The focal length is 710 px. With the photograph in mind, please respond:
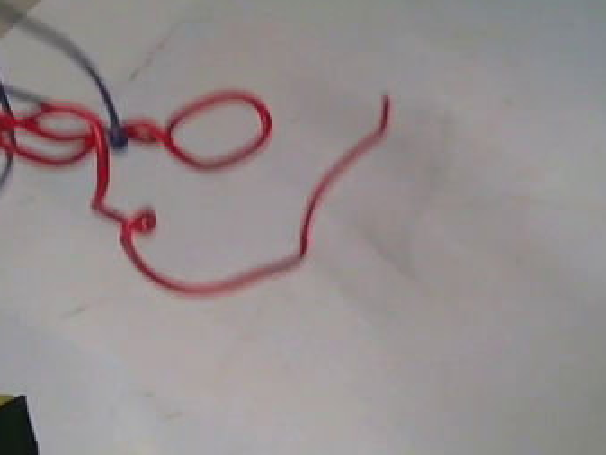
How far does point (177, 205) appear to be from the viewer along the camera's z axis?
332mm

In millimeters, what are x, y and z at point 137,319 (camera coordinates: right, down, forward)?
(-70, 38, 305)

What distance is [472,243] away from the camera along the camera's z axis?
24.0 cm

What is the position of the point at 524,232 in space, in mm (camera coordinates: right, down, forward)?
(73, 2, 232)

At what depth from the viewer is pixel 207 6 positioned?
41.9cm

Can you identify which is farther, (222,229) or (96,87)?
(96,87)

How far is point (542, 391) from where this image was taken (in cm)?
20.3

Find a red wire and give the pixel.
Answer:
(218,286)

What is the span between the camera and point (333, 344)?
0.813ft

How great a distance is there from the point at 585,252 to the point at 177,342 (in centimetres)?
15.8

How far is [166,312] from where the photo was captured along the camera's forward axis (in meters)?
0.298

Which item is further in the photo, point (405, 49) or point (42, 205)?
point (42, 205)

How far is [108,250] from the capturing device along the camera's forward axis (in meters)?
0.340

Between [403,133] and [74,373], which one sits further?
[74,373]

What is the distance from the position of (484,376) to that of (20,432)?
151 millimetres

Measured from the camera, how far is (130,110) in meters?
0.399

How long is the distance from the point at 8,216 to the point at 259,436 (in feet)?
0.766

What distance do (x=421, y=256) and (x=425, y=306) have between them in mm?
20
